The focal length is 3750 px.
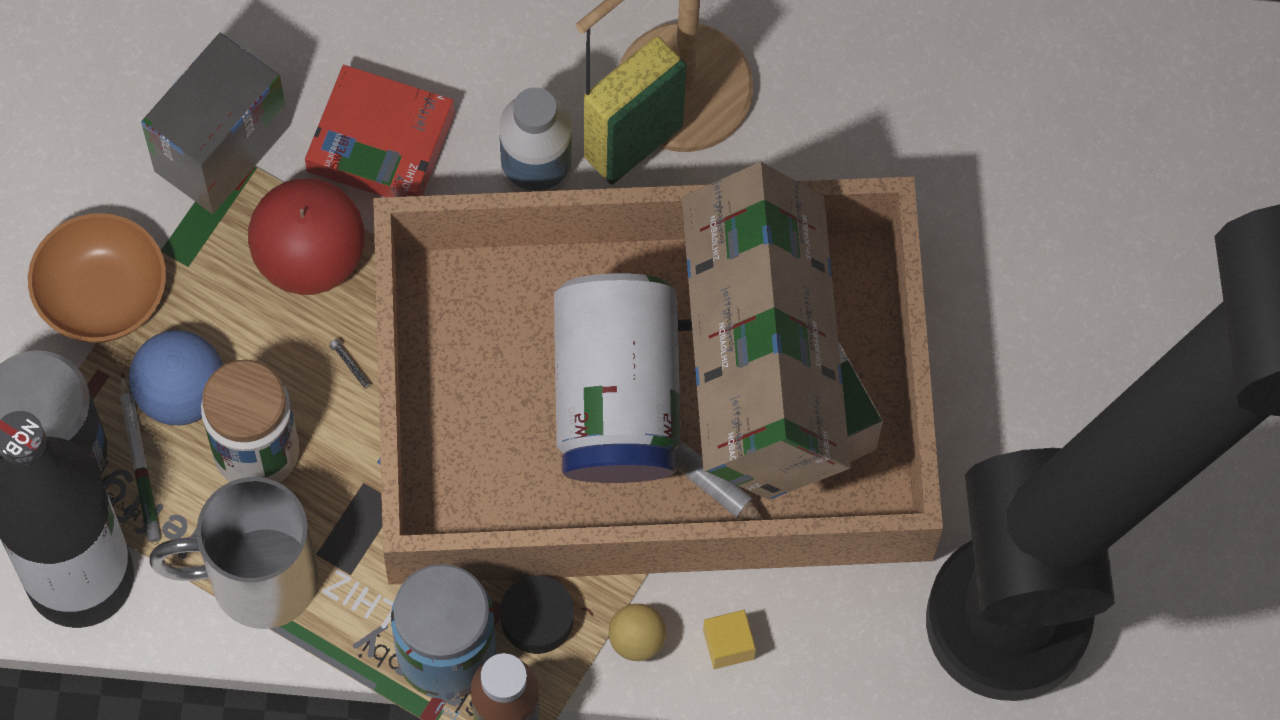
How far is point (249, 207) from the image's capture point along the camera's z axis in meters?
2.706

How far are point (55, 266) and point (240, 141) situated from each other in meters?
0.161

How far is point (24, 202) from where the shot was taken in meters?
2.707

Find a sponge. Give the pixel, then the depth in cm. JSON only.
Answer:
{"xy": [634, 110], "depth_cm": 259.2}

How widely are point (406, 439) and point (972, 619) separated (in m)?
0.419

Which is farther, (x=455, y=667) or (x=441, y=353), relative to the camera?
(x=441, y=353)

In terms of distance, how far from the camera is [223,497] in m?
2.527

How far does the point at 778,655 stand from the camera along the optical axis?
259.8 cm

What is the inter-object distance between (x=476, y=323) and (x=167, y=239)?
0.233 meters

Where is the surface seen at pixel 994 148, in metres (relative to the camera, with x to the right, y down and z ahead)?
(0.258, -0.154, 2.733)

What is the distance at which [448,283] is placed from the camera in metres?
2.684

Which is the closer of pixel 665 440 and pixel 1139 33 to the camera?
pixel 665 440

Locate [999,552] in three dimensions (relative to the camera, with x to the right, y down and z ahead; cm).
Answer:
(22.9, 12.3, 239.1)

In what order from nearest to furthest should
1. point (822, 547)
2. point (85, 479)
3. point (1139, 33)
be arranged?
1. point (85, 479)
2. point (822, 547)
3. point (1139, 33)

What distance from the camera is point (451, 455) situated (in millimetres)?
2640

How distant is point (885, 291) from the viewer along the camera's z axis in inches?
105.81

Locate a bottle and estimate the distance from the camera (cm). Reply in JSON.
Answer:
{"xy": [505, 690], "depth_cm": 247.1}

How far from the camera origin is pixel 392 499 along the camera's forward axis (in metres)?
2.552

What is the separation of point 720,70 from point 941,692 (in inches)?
19.19
